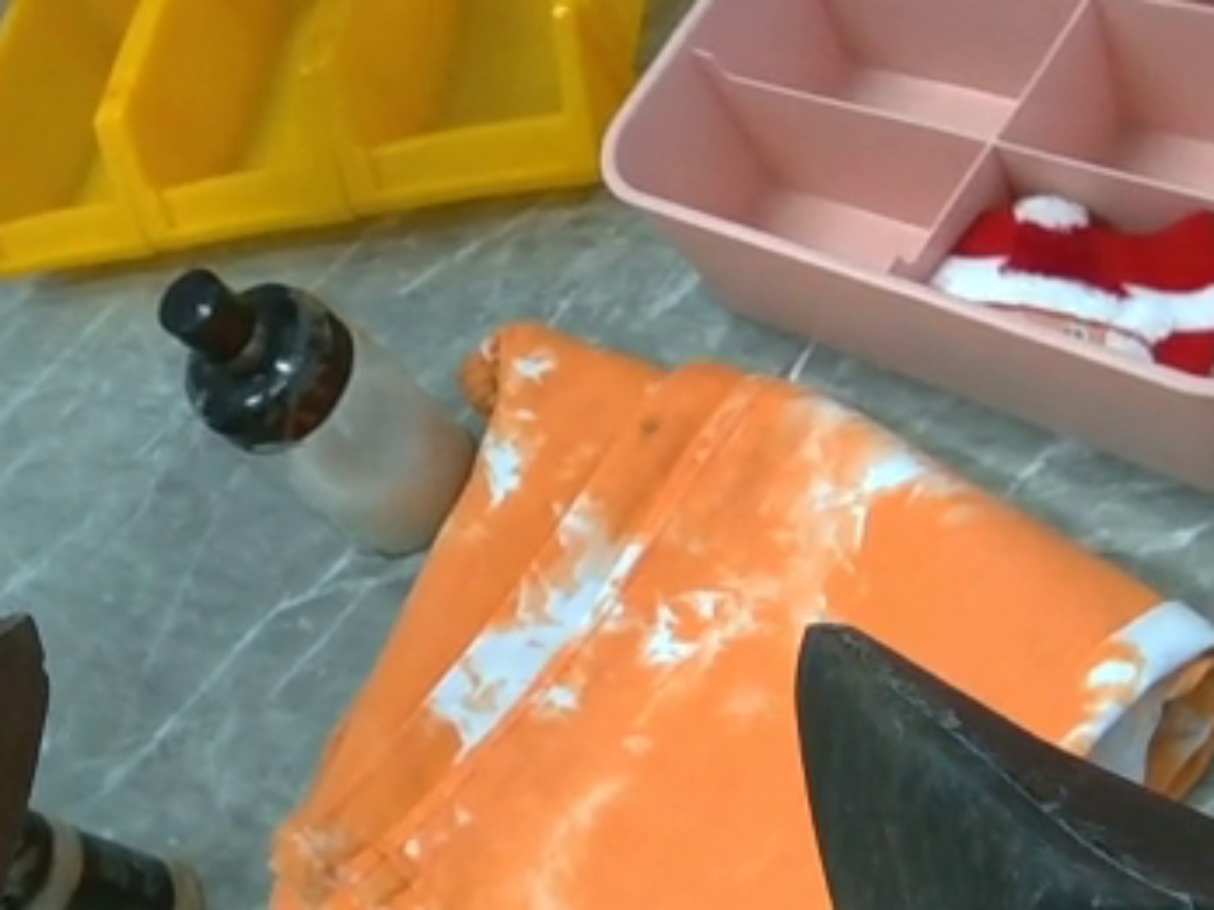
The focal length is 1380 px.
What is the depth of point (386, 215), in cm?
63.9
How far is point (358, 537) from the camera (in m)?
0.54
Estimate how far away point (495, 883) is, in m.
0.43
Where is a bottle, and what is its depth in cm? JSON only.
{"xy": [281, 376], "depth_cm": 46.4}
